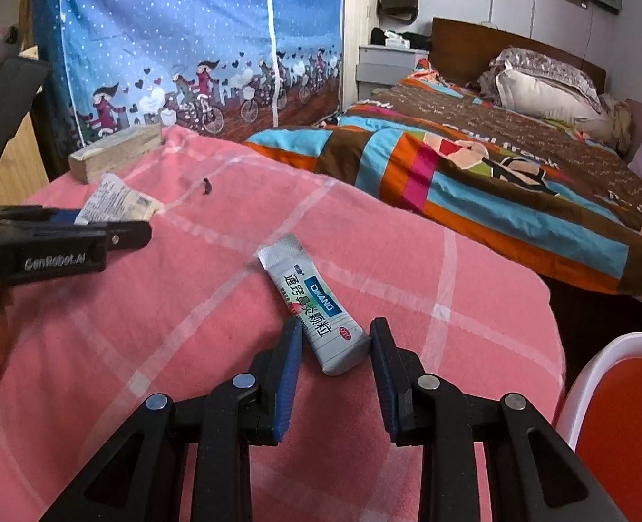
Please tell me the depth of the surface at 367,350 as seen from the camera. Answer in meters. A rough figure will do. That's 0.11 meters.
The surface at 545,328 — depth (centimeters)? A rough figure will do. It's roughly 15 centimeters from the lens.
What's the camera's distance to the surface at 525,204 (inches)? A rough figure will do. Roughly 15 inches from the viewpoint.
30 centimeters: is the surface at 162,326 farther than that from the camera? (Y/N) N
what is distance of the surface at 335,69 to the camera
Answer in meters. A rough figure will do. About 1.39 meters.
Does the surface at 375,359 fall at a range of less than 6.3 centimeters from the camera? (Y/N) N
